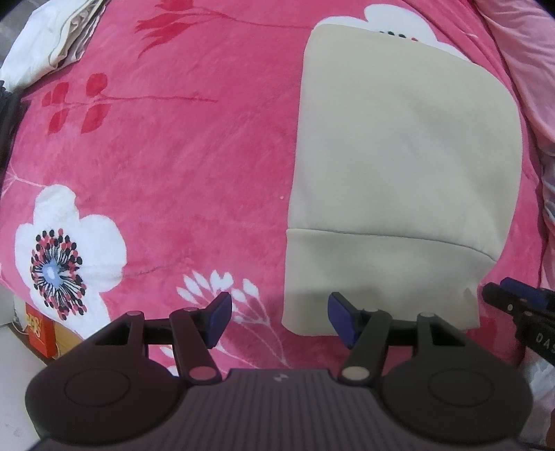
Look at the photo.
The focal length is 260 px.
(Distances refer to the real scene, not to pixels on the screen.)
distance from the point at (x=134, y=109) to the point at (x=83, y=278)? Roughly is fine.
approximately 15 cm
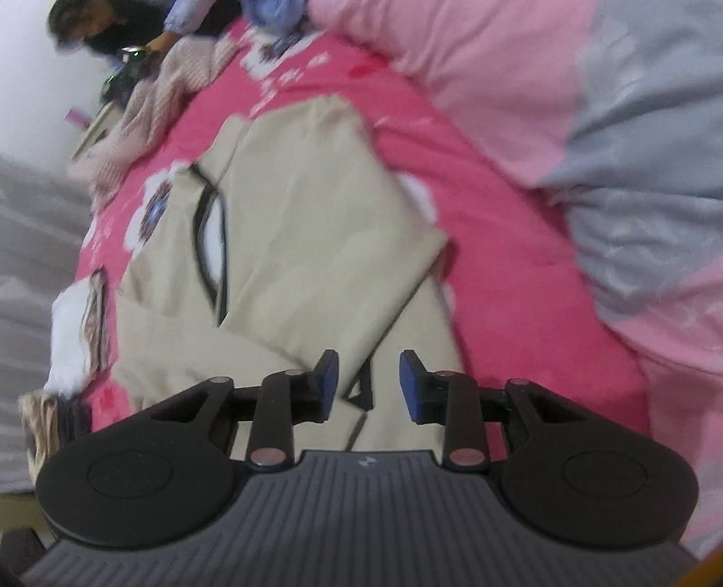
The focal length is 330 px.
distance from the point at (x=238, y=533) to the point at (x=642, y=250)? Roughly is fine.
approximately 22 cm
